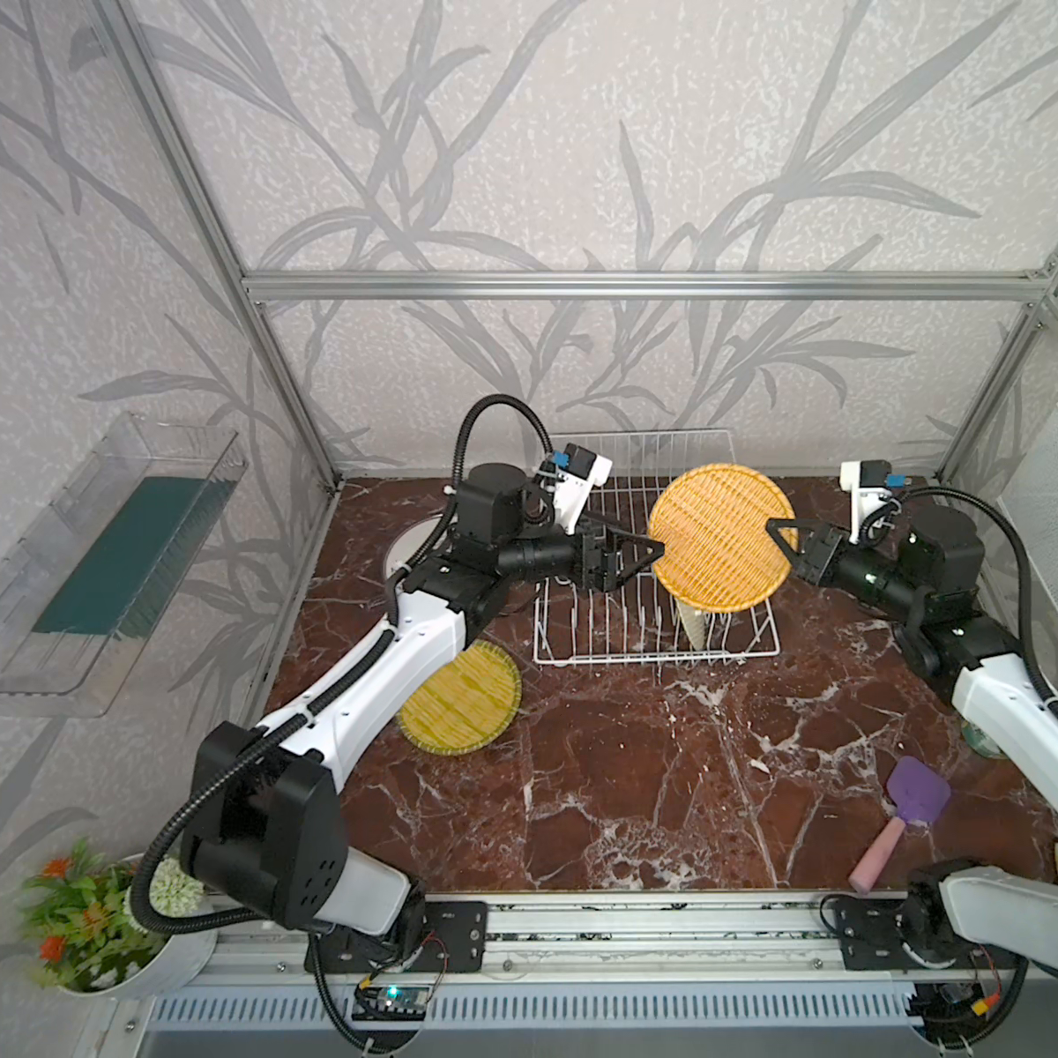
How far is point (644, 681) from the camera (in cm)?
96.4
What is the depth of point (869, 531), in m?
0.679
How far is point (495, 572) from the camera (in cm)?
63.3
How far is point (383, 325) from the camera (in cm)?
103.5
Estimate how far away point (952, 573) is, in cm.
58.7
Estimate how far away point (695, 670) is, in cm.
97.4
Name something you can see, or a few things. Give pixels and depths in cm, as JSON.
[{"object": "white wire dish rack", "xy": [646, 628], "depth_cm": 102.8}, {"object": "purple pink spatula", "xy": [915, 792], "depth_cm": 85.6}]
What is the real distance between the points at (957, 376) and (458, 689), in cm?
97.7
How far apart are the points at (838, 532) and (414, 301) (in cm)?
72.7
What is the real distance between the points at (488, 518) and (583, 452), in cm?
13.8
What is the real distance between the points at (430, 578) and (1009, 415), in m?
1.015
